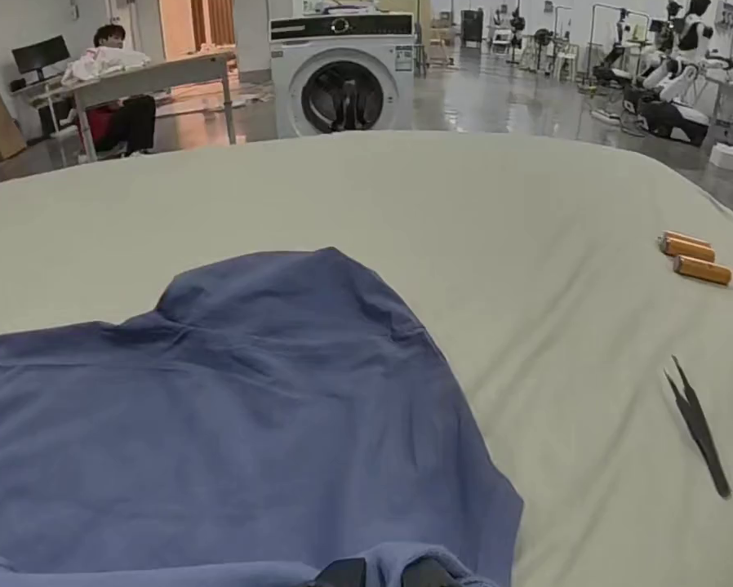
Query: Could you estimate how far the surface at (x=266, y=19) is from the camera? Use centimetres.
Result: Looks like 582.7 centimetres.
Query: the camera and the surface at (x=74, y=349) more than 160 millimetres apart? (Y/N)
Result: Y
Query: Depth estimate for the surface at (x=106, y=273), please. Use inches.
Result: Roughly 19.2 inches from the viewpoint.
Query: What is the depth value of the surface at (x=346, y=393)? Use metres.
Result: 0.311 metres, roughly.
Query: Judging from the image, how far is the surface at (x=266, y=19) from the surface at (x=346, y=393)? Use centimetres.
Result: It comes to 694.1 centimetres.
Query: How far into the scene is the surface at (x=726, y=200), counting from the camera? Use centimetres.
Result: Depth: 249.0 centimetres.
